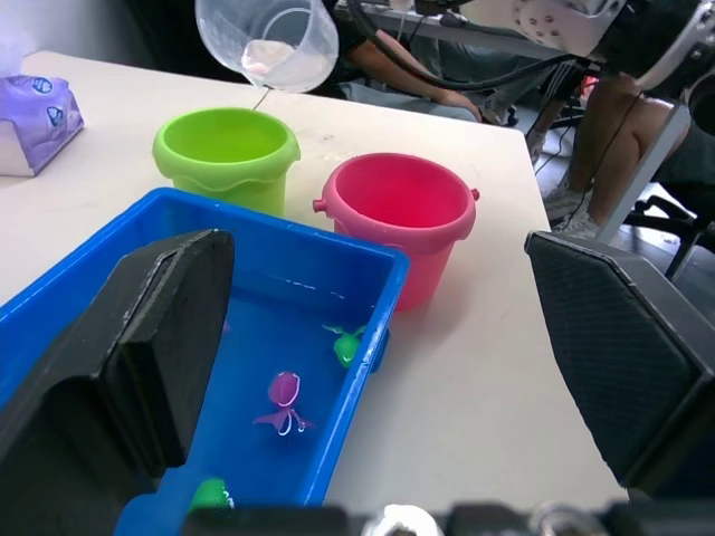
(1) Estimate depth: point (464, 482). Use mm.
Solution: Depth: 253 millimeters.
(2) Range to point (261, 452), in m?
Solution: 0.24 meters or so.
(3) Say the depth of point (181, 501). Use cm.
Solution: Around 22 centimeters.
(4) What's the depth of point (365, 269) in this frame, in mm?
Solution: Roughly 294 millimeters.
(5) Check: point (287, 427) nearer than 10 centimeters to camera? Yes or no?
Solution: No
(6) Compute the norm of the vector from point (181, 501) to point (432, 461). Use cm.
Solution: Estimated: 14 centimeters.
